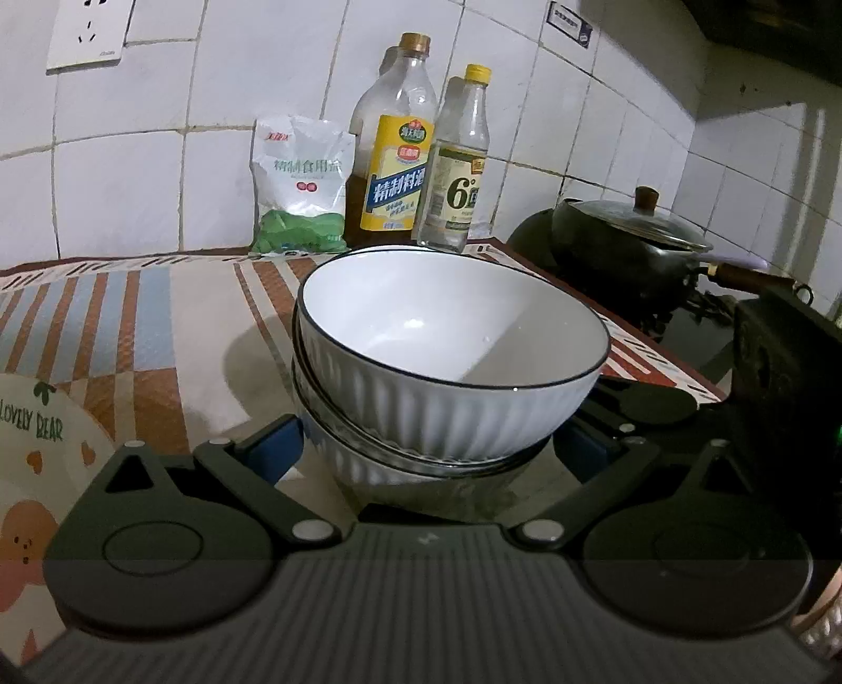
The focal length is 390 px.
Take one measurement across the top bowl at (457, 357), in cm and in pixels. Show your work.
Real span ≈ 9.2 cm
Edge pixels: (300, 328), (593, 383)
Apparent span = sqrt((593 - 300)^2 + (383 - 328)^2) = 298 px
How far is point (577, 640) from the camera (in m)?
0.035
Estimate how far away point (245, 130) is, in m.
0.345
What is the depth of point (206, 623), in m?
0.035
